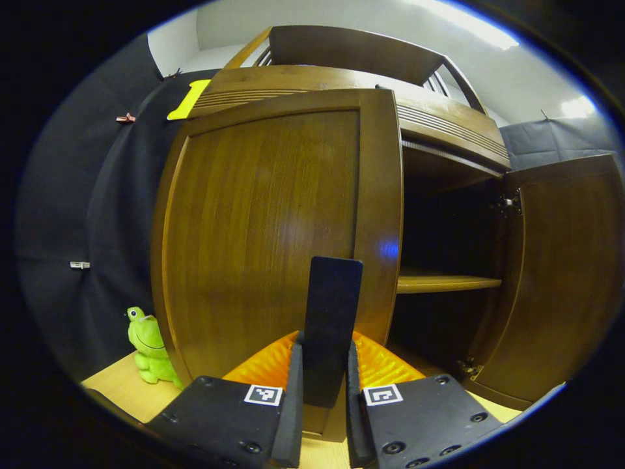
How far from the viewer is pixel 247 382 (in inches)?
2.82

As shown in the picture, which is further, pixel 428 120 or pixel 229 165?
pixel 428 120

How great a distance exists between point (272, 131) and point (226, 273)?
0.508ft

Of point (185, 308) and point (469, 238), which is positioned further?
point (469, 238)

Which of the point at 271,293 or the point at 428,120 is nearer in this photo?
the point at 271,293

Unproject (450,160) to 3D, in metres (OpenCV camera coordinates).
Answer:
(0.208, -0.130, 0.249)

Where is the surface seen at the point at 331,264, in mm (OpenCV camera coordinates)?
(10, 19, 115)

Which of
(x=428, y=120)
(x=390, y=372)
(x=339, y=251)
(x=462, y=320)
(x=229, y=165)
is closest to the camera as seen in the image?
(x=390, y=372)

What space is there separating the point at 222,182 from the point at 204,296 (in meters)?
0.131

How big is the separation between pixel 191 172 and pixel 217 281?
13.9 cm

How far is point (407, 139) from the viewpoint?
9.53 inches

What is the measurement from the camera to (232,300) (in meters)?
0.175

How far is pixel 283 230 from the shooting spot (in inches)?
6.40

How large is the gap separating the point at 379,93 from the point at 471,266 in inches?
15.91

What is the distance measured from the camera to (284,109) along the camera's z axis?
0.546 feet

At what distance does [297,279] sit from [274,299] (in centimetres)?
3.0

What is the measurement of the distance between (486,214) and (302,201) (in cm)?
37.8

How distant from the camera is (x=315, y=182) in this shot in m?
0.158

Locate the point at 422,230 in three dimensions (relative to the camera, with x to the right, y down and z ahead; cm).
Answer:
(33.7, -1.3, 57.5)

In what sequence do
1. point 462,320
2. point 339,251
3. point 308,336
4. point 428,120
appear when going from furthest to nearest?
point 462,320, point 428,120, point 339,251, point 308,336

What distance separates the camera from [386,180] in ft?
0.466

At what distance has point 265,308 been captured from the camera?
0.540 ft

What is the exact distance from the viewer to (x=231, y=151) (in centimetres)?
18.4
